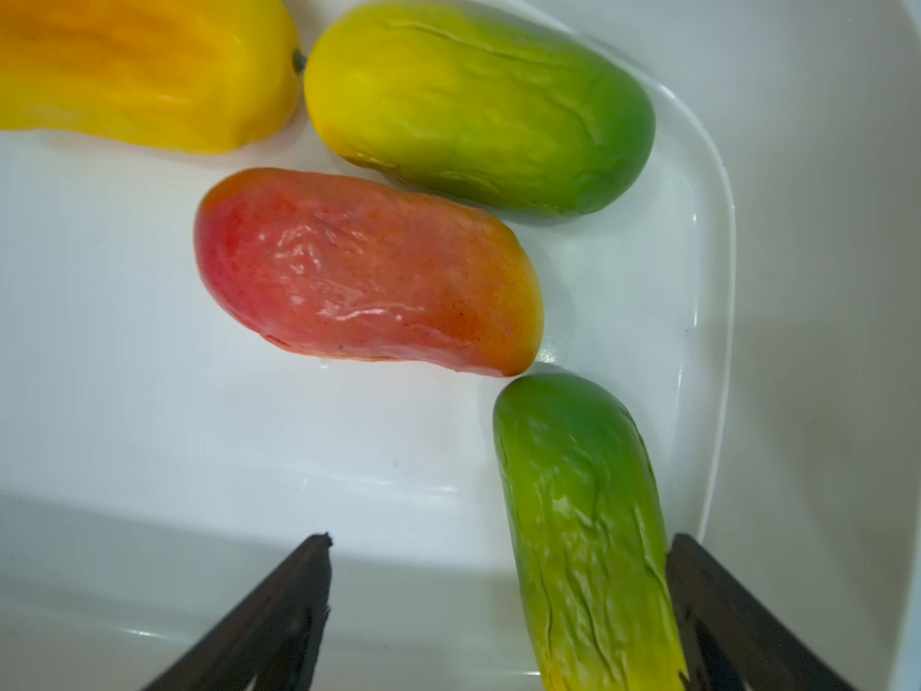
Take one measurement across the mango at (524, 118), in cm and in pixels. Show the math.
Physical size ≈ 11.7 cm
Opposite edges: (311, 54), (648, 156)
Size in the image = √((648 - 311)² + (156 - 54)²) = 352 px
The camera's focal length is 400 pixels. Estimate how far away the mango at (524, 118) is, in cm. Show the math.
Depth = focal length × physical size / size in the image = 400 × 11.7 / 352 = 13.3 cm
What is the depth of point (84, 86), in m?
0.13
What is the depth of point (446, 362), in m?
0.13
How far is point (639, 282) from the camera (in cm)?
17.2
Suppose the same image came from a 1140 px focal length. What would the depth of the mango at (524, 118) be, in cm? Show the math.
Depth = focal length × physical size / size in the image = 1140 × 11.7 / 352 = 37.9 cm
